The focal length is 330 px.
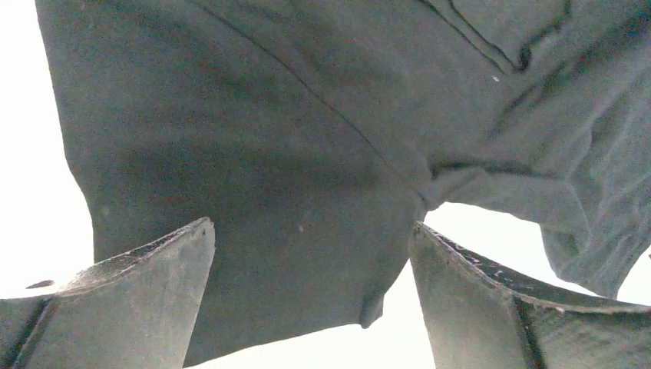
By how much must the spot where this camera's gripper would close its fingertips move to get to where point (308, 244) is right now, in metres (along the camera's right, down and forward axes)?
(-0.003, 0.018, 0.055)

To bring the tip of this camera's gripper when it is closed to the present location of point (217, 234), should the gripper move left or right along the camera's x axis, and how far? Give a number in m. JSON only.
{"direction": "left", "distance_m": 0.051}

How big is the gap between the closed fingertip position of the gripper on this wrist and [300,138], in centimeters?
5.3

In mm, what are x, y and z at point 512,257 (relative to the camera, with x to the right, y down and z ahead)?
(175, 66, 306)

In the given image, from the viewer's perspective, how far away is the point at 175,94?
0.482ft

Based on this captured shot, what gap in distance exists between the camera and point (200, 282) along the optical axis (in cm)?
13.2

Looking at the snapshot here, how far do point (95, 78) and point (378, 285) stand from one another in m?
0.208

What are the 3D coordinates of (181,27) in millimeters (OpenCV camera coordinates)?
(-61, -68, 139)

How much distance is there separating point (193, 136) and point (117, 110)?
3.2 centimetres

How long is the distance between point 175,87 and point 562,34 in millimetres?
261

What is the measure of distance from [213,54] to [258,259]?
4.38 inches

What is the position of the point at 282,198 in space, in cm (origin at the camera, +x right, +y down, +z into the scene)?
(-2.3, 0.7, 18.6)

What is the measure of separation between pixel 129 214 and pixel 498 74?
23.8 centimetres

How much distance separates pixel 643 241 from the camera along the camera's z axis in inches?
16.83

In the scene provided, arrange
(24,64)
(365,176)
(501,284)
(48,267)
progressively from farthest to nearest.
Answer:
(365,176)
(48,267)
(24,64)
(501,284)

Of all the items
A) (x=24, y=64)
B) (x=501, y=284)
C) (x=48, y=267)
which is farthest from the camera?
(x=48, y=267)

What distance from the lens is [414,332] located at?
0.282 meters

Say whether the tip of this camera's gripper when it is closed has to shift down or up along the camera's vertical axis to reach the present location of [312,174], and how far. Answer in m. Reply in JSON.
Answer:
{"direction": "up", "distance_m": 0.024}

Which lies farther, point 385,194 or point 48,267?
point 385,194

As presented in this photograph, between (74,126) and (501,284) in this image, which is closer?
(501,284)

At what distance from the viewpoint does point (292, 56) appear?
163mm

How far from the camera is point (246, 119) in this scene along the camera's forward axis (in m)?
0.164

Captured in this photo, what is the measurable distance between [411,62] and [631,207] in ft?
1.209

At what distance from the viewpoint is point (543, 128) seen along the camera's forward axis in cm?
25.8

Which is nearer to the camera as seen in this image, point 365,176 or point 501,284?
point 501,284

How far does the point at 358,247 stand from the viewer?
22.2 centimetres

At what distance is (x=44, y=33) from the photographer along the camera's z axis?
12.2 centimetres
